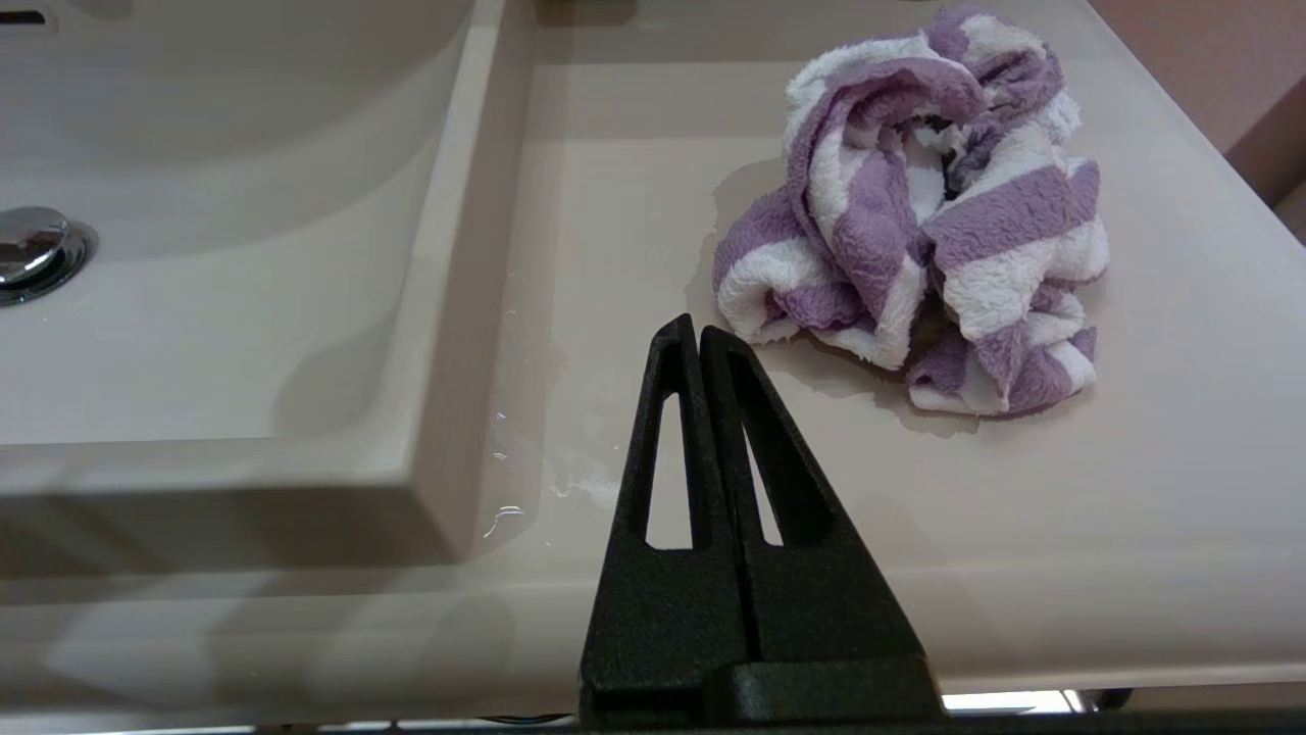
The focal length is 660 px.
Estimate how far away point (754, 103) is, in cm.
35.8
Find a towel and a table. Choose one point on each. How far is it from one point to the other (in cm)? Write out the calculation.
Towel: at (913, 236), depth ≈ 23.3 cm
Table: at (1122, 490), depth ≈ 22.4 cm
Offset across the image ≈ 11.3 cm
Depth offset = 23.3 − 22.4 = 0.9 cm
Straight-line distance = √(offset across the image² + depth offset²) = √(11.3² + 0.9²) = 11.3 cm
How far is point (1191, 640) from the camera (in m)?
0.200
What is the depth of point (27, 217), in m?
0.388
